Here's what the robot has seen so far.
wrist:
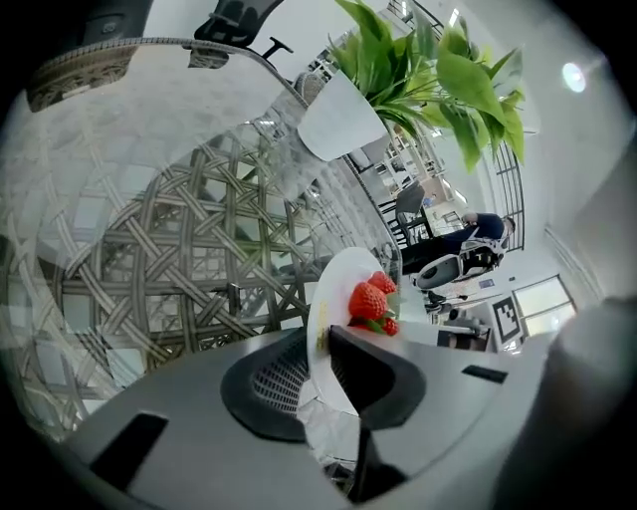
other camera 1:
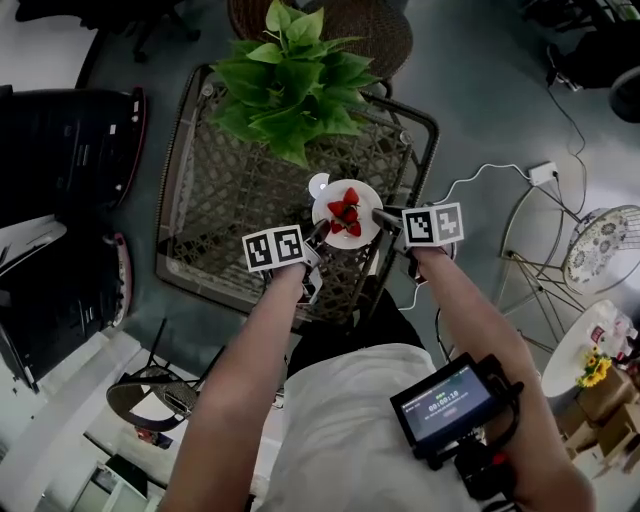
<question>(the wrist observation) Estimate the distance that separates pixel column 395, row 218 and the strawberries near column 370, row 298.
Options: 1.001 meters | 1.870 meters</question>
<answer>1.870 meters</answer>
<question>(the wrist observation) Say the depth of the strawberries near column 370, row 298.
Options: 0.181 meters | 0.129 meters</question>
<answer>0.129 meters</answer>
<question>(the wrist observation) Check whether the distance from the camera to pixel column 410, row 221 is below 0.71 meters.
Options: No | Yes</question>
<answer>No</answer>
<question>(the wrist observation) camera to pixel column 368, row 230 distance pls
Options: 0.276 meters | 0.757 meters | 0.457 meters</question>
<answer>0.276 meters</answer>
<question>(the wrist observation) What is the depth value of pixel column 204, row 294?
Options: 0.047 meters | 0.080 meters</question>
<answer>0.080 meters</answer>
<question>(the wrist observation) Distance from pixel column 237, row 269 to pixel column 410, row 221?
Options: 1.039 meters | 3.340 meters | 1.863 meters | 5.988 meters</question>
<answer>1.863 meters</answer>
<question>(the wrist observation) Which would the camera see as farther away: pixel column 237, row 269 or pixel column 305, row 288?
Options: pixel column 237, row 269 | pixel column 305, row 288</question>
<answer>pixel column 305, row 288</answer>
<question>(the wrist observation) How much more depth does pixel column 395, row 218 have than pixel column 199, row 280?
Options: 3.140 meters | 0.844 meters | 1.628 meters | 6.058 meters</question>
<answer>1.628 meters</answer>
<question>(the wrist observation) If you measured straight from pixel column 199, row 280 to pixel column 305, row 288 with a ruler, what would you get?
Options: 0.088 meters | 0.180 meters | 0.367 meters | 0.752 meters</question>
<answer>0.088 meters</answer>
